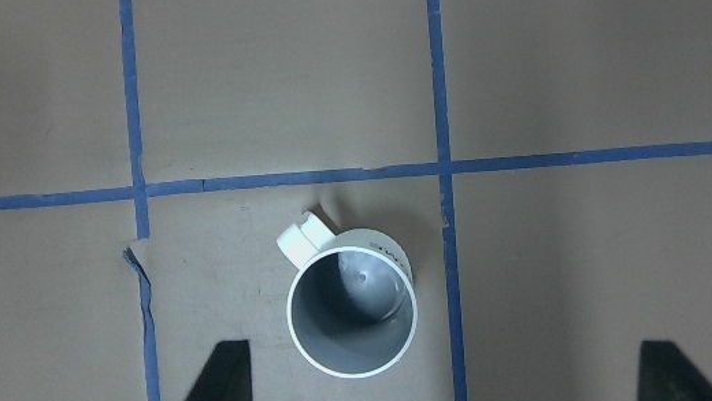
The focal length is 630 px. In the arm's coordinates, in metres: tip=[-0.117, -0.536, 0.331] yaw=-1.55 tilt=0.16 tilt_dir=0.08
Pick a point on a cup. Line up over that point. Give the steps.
Cup: at (352, 304)
Spot straight below the gripper: (416, 222)
Offset right in the image ≈ -0.051 m
Offset up in the image ≈ -0.063 m
Image right, in the arm's axes = (cos(yaw), sin(yaw)) = (cos(-1.55), sin(-1.55)) = (0.021, -1.000)
Image up, in the arm's axes = (-sin(yaw), cos(yaw)) = (1.000, 0.021)
Move = offset right · image right + offset up · image up = -0.051 · (0.021, -1.000) + (-0.063) · (1.000, 0.021) = (-0.064, 0.050) m
Target = tip + move = (-0.117, -0.536) + (-0.064, 0.050) = (-0.181, -0.486) m
Distance to move = √((-0.064)² + 0.050²) = 0.081 m
Lined up already (within 0.02 m)? 0.081 ≥ 0.02, so no
